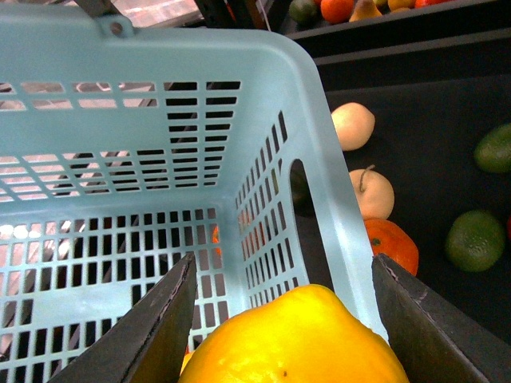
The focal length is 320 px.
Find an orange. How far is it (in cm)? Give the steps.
Pixel: (332, 13)
Edge pixels: (321, 11), (351, 11)
Apparent size = 351 − 321 = 30 px
Real size ≈ 8.4 cm
Depth = focal length × real size ÷ apparent size = 320 × 8.4 ÷ 30 = 89.6 cm
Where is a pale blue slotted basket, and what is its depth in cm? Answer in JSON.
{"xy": [149, 139], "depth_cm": 26.0}
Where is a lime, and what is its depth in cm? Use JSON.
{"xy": [476, 237], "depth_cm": 38.3}
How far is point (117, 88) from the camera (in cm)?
21.2
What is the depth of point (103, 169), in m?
0.285
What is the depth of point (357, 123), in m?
0.553
